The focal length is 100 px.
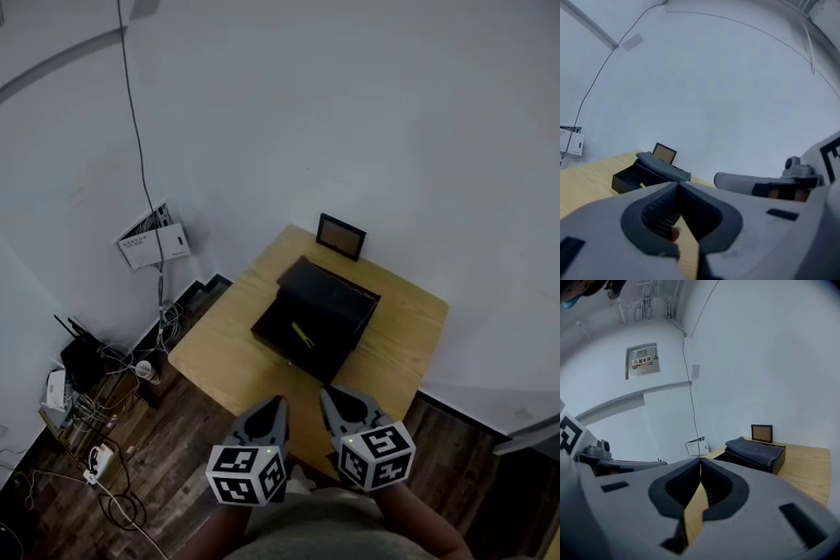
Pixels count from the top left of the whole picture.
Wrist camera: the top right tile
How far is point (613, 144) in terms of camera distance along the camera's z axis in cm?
61.8

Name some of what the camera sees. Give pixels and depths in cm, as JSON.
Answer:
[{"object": "box", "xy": [629, 179], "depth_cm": 31.4}]

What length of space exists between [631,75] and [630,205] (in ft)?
3.002

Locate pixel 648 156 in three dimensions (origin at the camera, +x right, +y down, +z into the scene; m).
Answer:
(-0.234, 0.081, 0.417)

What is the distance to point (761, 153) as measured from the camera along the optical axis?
67.9 cm

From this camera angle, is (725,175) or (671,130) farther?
(671,130)

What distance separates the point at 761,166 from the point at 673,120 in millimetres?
691

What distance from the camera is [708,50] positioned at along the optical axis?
0.604 m

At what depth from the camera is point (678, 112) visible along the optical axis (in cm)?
62.8

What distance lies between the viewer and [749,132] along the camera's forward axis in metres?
0.663

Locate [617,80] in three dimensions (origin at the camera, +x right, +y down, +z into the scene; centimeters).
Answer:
(-68.2, -51.3, 57.3)

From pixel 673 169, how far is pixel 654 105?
0.460 metres

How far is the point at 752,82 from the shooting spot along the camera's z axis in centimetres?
63.9

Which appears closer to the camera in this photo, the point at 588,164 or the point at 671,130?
the point at 588,164

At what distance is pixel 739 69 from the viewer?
0.627 m

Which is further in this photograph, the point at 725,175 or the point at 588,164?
the point at 588,164

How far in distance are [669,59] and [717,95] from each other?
1.502 ft

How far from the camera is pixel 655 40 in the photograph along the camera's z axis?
565 millimetres
